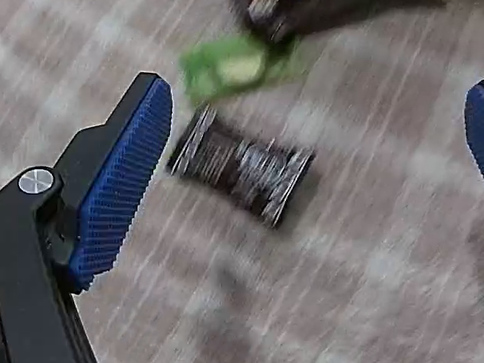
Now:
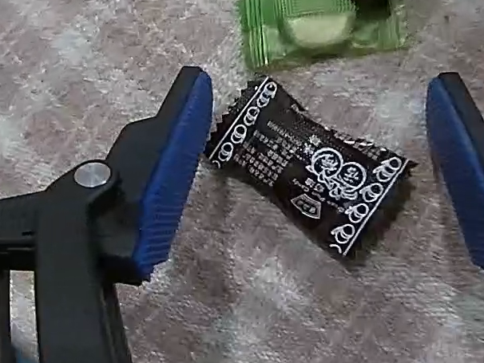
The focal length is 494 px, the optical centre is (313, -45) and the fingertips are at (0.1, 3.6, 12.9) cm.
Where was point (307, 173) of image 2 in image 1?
[240, 169]
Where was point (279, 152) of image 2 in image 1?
[219, 157]
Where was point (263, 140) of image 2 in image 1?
[207, 151]
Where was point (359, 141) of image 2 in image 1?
[276, 144]
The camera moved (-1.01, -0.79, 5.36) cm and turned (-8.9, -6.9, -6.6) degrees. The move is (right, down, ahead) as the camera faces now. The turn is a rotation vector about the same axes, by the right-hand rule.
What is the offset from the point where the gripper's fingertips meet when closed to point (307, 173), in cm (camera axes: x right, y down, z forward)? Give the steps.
Same point in image 1: (240, 169)
Lens distortion: significant, but it mostly cancels in the depth
Corrected for the turn = (240, 169) rotated by (8.9, 6.9, 6.6) degrees = (284, 75)
Disparity in y = 75 - 173 = -98 px
Pixels from centre = 75 - (-45) = 120 px
Depth = (focal length · move down - pixels from centre · move ahead) / disparity = (494 · (-0.79) - 120 · 5.36) / (-98) = (-390.26 - 643.2) / (-98) = -1033.46 / (-98) = 10.5 cm
Right of the camera ≈ -0.1 cm
Down from the camera ≈ 5.0 cm
Offset = (right, down, depth) - fingertips = (-0.1, 5.0, 10.5) - (0.1, 3.6, 12.9) = (-0.2, 1.4, -2.4) cm
Would the fingertips close on that exact spot? maybe
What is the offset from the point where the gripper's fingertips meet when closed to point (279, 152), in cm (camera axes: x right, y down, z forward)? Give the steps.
Same point in image 1: (219, 157)
Lens distortion: significant, but it mostly cancels in the depth
Corrected for the turn = (219, 157) rotated by (8.9, 6.9, 6.6) degrees = (266, 62)
Disparity in y = 62 - 152 = -90 px
Pixels from centre = 62 - (-45) = 107 px
Depth = (focal length · move down - pixels from centre · move ahead) / disparity = (494 · (-0.79) - 107 · 5.36) / (-90) = (-390.26 - 573.52) / (-90) = -963.78 / (-90) = 10.7 cm
Right of the camera ≈ -0.8 cm
Down from the camera ≈ 4.5 cm
Offset = (right, down, depth) - fingertips = (-0.8, 4.5, 10.7) - (0.1, 3.6, 12.9) = (-0.9, 0.9, -2.2) cm
Would the fingertips close on that exact spot? yes
